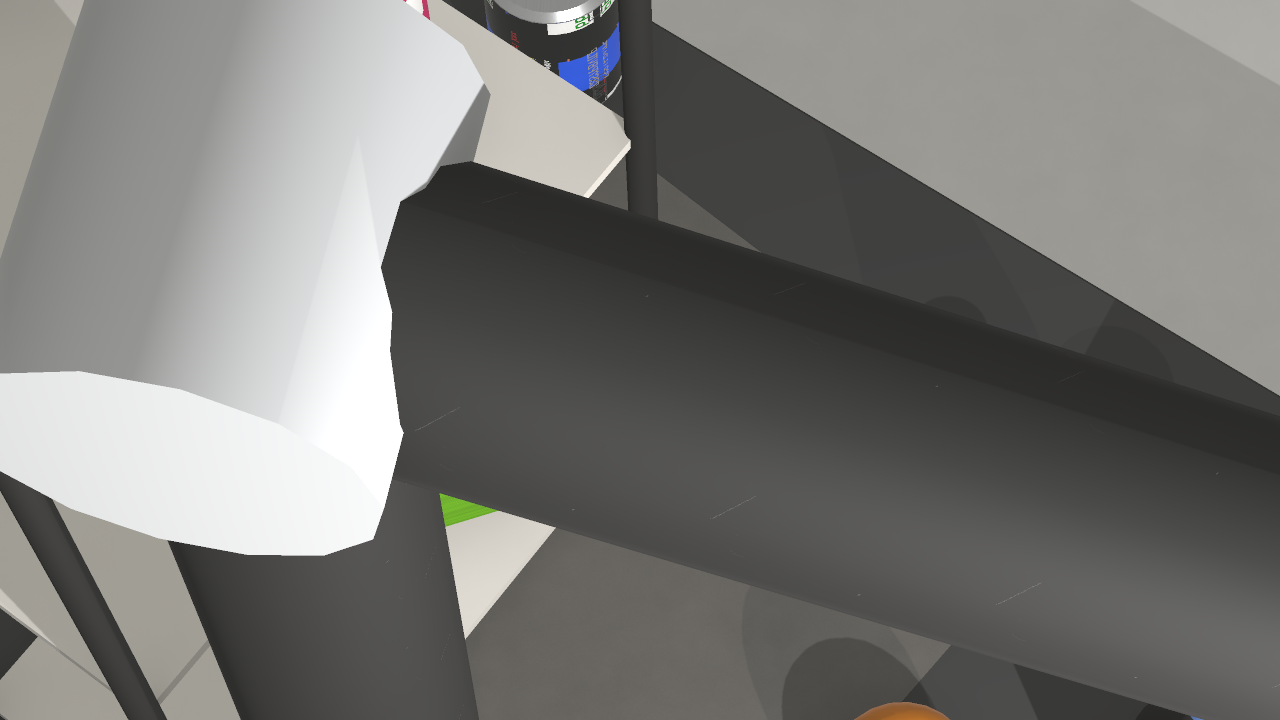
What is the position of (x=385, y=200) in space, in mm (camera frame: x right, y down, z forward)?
(-62, -39, 747)

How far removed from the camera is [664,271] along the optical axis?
0.765 m

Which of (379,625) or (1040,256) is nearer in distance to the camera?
(379,625)

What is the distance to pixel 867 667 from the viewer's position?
1.553 meters

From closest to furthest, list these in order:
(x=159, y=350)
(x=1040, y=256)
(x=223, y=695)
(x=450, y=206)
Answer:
(x=159, y=350) → (x=450, y=206) → (x=223, y=695) → (x=1040, y=256)

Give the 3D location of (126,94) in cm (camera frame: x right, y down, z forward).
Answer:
(-12.5, -6.5, 74.3)

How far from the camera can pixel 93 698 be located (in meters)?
1.546

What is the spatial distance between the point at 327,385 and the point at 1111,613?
211mm

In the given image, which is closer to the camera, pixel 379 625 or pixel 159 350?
pixel 159 350

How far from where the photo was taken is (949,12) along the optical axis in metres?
2.480

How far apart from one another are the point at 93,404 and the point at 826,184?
3.206 feet

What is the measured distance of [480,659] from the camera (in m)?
1.558

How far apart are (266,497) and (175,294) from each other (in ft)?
0.223

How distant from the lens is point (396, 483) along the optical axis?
2.821 ft

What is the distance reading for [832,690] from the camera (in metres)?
1.548

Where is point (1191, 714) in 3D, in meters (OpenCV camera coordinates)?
(0.148, 0.095, 0.820)

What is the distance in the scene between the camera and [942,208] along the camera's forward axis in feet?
5.448

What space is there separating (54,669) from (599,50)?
1.418 ft

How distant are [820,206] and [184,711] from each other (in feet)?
1.430

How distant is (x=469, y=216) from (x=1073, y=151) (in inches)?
67.67

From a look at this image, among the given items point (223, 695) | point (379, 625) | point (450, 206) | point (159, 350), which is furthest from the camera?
point (223, 695)

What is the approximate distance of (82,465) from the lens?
76.5 centimetres

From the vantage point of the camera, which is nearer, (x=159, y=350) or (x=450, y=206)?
(x=159, y=350)
